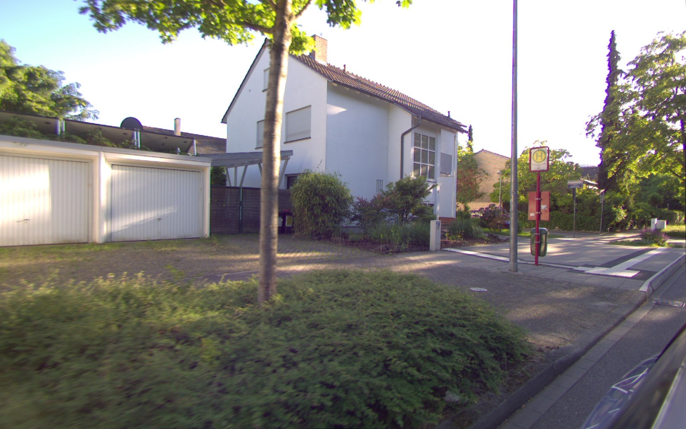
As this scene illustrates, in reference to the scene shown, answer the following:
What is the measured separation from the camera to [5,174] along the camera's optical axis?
330 inches

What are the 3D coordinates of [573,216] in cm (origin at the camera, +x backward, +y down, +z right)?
(-2755, 49, 1826)

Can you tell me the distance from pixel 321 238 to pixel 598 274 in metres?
7.75

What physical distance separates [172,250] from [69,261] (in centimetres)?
213

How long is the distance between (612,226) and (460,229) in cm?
1883

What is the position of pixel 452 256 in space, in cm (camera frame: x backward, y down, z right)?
(-985, 124, 318)

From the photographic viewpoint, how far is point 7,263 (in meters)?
6.61

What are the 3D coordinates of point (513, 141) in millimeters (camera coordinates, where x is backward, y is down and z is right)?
(-8445, -1590, 4162)

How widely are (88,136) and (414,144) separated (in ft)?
41.9

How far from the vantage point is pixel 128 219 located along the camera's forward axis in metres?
10.1

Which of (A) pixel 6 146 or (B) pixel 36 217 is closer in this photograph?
(A) pixel 6 146

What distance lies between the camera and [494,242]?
46.0 ft

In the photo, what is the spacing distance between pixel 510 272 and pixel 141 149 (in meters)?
10.2

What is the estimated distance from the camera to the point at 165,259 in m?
7.72

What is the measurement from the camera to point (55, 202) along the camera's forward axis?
355 inches

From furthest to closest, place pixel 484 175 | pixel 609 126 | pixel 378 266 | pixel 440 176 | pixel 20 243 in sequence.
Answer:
pixel 484 175
pixel 609 126
pixel 440 176
pixel 20 243
pixel 378 266

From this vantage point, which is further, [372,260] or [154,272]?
[372,260]

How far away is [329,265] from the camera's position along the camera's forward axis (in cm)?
796

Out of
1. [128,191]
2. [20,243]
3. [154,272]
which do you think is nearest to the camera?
[154,272]

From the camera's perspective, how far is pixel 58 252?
793cm

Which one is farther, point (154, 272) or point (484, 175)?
point (484, 175)

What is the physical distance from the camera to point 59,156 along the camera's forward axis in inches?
355

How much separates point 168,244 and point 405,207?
903cm
